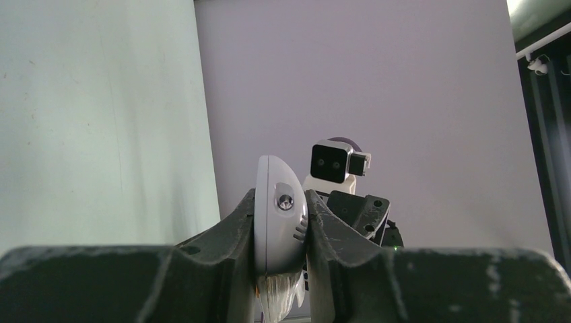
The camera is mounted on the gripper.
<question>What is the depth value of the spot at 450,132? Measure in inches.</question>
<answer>The scene depth at the spot at 450,132 is 32.9 inches.</answer>
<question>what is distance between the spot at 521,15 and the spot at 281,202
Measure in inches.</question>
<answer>The direct distance between the spot at 521,15 and the spot at 281,202 works out to 106.0 inches.</answer>
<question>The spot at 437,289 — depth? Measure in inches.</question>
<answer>The picture puts the spot at 437,289 at a depth of 1.2 inches.</answer>
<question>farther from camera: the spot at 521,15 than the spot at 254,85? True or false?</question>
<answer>True</answer>
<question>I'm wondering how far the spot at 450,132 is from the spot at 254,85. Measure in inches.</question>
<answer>Going straight from the spot at 254,85 to the spot at 450,132 covers 23.4 inches.</answer>
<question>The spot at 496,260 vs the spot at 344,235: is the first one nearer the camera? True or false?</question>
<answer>True</answer>
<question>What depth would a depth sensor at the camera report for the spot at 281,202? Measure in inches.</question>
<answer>Seen from the camera, the spot at 281,202 lies at a depth of 4.1 inches.</answer>
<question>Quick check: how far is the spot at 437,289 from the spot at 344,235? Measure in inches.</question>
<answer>The spot at 437,289 and the spot at 344,235 sit about 2.3 inches from each other.</answer>
